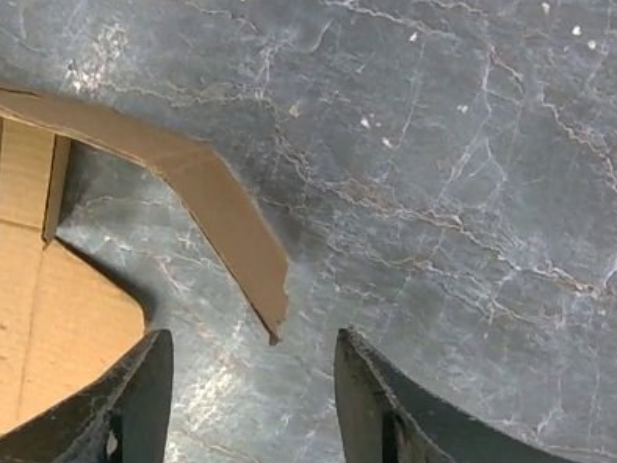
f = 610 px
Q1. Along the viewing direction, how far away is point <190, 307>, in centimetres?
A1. 23 centimetres

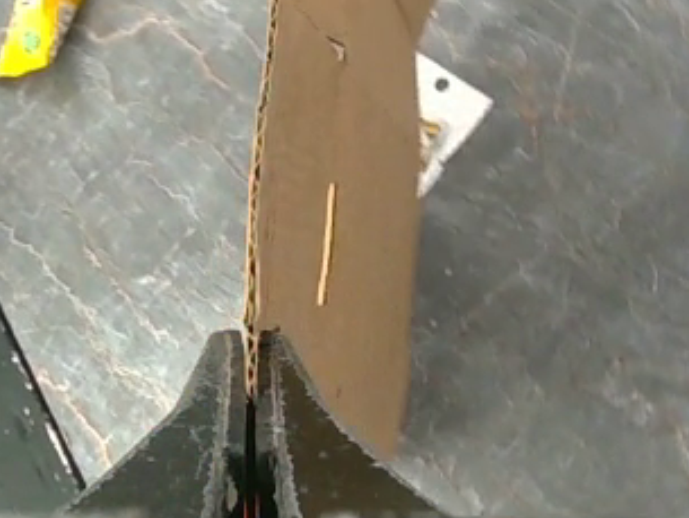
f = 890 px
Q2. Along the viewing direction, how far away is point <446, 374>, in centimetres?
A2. 42 centimetres

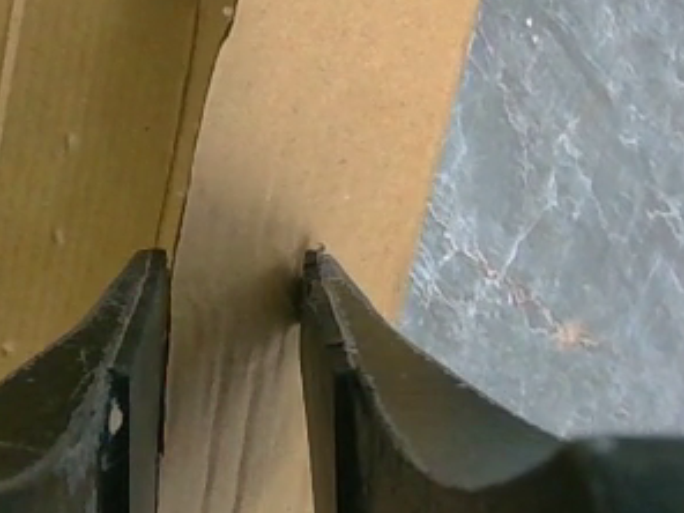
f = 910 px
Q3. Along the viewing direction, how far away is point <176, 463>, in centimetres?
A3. 14 centimetres

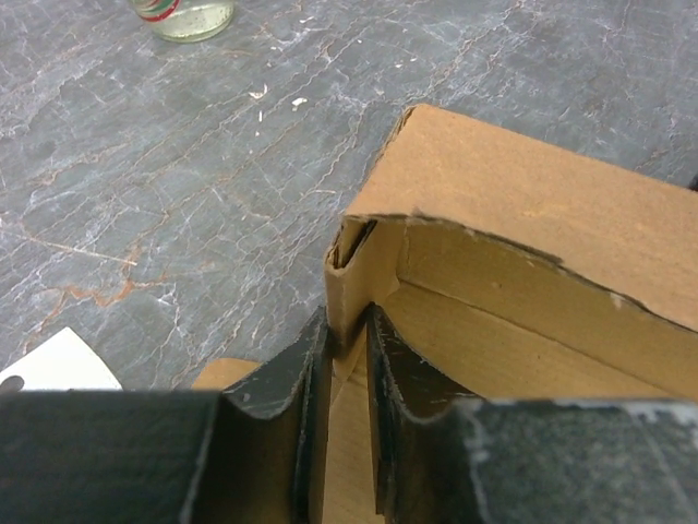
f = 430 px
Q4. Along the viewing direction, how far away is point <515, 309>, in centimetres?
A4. 16 centimetres

